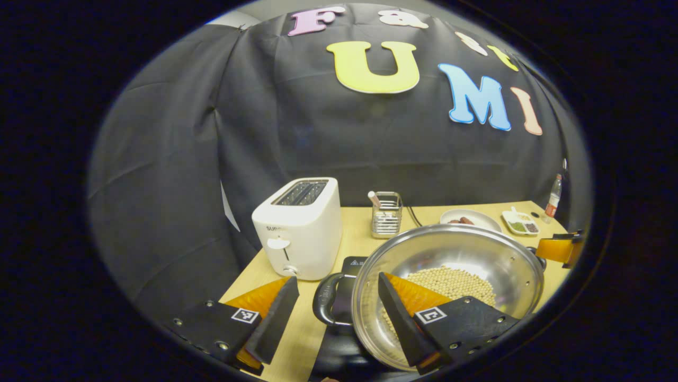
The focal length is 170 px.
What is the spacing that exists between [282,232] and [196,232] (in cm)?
51.0

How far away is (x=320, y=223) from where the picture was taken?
0.892 feet

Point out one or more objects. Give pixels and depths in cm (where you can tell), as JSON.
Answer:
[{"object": "pale beans", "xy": [455, 283]}, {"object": "wire holder", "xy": [387, 215]}, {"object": "white toaster", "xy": [299, 226], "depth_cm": 24.4}, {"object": "induction cooktop", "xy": [351, 262], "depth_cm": 30.8}, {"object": "pot", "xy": [451, 255], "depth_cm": 22.6}]

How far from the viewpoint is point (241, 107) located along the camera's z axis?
20.88 inches

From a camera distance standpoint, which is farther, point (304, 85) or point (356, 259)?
point (304, 85)

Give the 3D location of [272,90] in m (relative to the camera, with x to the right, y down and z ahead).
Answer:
(-0.260, -0.462, 0.513)

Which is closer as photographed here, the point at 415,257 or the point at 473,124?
the point at 415,257

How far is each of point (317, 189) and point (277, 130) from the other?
381mm

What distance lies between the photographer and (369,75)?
0.467 m

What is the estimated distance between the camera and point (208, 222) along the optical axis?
51.9 centimetres

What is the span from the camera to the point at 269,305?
0.085m

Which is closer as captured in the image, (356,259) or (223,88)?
(356,259)

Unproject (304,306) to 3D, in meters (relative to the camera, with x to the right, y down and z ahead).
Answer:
(-0.063, 0.233, 0.244)

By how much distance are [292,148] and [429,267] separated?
0.600 meters

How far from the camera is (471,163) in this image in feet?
1.803

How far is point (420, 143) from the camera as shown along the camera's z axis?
21.92 inches

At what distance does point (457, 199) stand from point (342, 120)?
61.5 cm

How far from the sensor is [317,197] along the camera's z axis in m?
0.330
